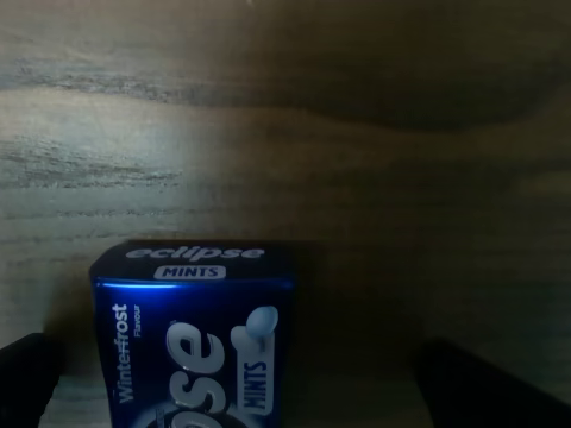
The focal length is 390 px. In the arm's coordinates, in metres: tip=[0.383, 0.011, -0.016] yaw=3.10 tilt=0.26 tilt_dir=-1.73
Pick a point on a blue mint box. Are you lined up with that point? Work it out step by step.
Blue mint box: pixel (196, 339)
Going straight down, the gripper lands at: (241, 337)
Error right in the picture ≈ -0.010 m
Error up in the picture ≈ 0.013 m
Picture right, in the arm's axes = (cos(yaw), sin(yaw)) = (cos(3.10), sin(3.10)) = (-0.999, 0.042)
Picture up, in the arm's axes = (-sin(yaw), cos(yaw)) = (-0.042, -0.999)
Move = error right · picture right + error up · picture up = -0.010 · (-0.999, 0.042) + 0.013 · (-0.042, -0.999) = (0.009, -0.013) m
New position = tip + move = (0.383, 0.011) + (0.009, -0.013) = (0.392, -0.002) m
Length of the move = √(0.009² + (-0.013)²) = 0.016 m
Lined up (within 0.02 m)? 0.016 < 0.02, so yes
